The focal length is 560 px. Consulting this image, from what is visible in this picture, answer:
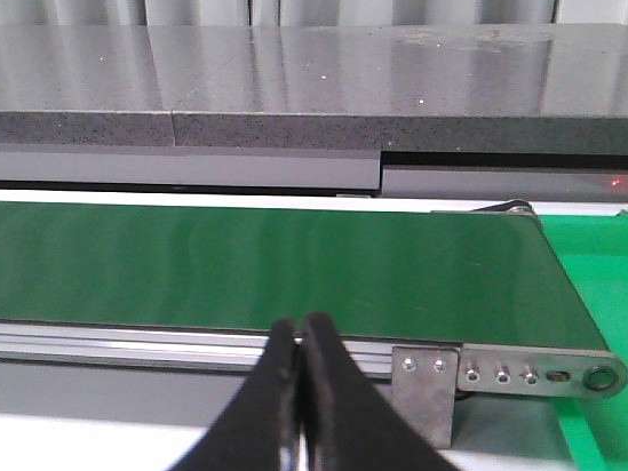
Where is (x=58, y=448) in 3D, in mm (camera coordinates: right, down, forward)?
(-145, 121, 324)

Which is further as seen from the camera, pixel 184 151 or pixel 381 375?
pixel 184 151

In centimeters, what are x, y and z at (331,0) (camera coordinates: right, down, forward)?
(3.6, -48.7, 115.0)

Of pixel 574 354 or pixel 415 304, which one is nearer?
pixel 574 354

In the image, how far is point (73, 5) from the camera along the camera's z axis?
1.172m

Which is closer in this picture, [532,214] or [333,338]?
[333,338]

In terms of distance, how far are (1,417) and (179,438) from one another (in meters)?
0.111

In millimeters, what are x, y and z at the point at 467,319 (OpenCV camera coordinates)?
(83, 45, 312)

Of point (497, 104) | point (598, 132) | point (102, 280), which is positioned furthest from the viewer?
point (497, 104)

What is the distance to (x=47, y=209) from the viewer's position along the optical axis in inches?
17.10

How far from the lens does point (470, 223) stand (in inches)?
16.08

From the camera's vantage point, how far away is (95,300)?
32.9 centimetres

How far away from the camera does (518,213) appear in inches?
16.60

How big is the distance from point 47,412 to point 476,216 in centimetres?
31.5

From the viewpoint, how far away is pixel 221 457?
0.069 meters

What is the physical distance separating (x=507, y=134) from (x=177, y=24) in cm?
86.7

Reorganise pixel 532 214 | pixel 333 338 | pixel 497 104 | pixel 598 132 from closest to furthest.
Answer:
pixel 333 338 → pixel 532 214 → pixel 598 132 → pixel 497 104

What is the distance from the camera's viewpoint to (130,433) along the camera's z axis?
0.334m

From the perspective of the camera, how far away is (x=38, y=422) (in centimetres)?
34.0

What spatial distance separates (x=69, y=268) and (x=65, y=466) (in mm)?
117

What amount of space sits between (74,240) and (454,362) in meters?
0.264

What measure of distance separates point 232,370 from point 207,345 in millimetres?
26

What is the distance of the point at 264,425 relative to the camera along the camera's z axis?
0.076 meters
